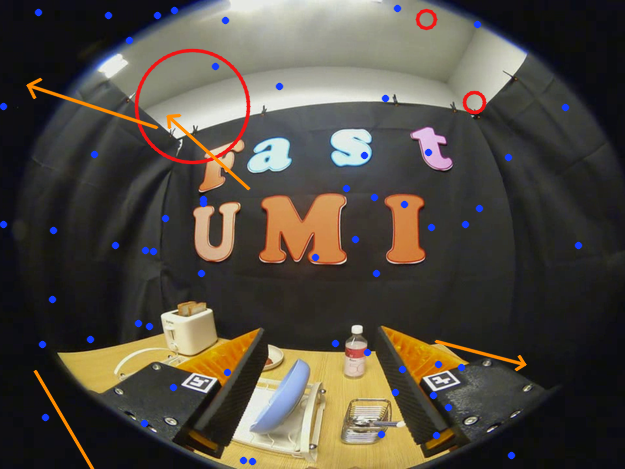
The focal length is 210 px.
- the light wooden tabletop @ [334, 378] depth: 0.451 metres
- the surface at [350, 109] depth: 0.886 metres
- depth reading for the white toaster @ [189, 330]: 0.513 metres
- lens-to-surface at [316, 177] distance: 0.842 metres
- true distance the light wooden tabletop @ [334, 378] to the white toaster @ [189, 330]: 0.461 metres
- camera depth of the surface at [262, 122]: 0.975 metres
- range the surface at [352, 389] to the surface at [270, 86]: 1.869 metres
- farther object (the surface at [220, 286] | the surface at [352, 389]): the surface at [220, 286]
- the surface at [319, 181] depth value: 0.836 metres
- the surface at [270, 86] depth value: 1.147 metres
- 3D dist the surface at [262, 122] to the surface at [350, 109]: 0.467 metres
